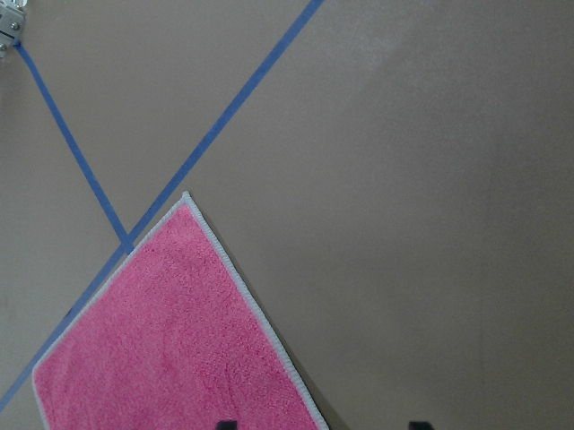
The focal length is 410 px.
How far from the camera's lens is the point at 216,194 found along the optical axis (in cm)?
31.2

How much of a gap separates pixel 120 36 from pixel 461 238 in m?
0.376

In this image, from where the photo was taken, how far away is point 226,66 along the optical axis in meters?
0.330

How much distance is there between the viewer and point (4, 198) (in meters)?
0.482

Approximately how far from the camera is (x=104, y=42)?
0.427 metres

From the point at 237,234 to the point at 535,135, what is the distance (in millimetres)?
191

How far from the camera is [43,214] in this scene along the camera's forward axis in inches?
17.05

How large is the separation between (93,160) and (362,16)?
282mm

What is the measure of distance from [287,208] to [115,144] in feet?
0.674

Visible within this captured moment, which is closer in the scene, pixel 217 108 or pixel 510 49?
pixel 510 49

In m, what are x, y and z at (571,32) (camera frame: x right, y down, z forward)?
(0.143, -0.091, 0.207)

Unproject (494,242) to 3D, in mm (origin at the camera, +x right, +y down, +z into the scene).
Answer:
(105, 15, 210)

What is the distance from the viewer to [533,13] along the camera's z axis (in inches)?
8.58

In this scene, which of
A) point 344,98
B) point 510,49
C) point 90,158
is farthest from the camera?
point 90,158

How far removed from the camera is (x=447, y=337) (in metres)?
0.214

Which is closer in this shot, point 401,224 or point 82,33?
point 401,224

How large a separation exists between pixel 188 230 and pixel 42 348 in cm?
21.3

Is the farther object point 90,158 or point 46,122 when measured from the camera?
point 46,122

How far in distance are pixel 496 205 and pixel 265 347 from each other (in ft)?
0.522

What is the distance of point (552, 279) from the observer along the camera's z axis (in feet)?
0.638

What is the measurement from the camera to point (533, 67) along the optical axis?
0.214m

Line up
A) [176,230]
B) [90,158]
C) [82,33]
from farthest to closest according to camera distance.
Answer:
[82,33], [90,158], [176,230]

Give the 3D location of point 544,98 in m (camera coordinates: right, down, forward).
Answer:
(0.130, -0.058, 0.209)
